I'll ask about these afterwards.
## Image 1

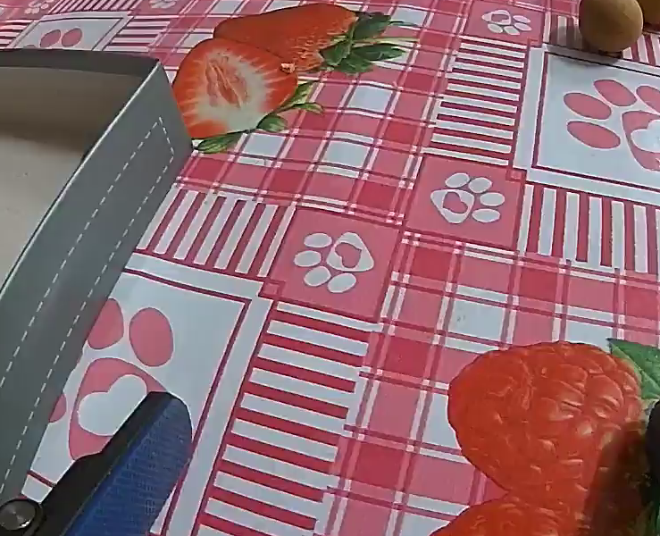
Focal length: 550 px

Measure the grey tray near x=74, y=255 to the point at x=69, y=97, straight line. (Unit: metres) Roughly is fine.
0.08

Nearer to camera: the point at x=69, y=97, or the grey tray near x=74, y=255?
grey tray near x=74, y=255

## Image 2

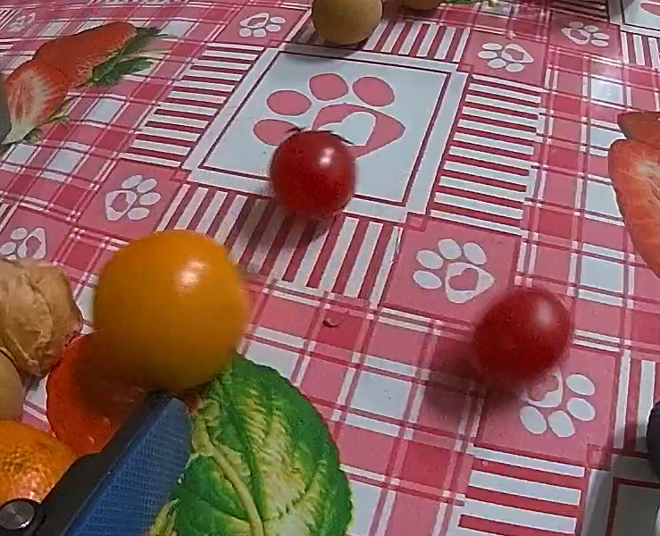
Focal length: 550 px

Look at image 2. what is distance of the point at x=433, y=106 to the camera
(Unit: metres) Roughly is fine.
0.17

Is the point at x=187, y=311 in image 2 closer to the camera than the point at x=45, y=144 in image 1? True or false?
true

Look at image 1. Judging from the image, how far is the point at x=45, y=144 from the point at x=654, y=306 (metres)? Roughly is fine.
0.20

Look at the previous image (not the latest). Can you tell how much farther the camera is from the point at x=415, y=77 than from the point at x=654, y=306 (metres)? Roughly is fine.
0.06

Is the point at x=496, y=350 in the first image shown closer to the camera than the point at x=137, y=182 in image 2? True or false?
true

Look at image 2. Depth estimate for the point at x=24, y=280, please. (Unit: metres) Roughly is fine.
0.12

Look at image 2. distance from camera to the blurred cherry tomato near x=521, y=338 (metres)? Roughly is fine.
0.11

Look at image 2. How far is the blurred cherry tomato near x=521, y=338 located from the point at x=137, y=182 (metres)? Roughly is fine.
0.12

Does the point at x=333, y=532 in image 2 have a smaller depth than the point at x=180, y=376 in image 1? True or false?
true

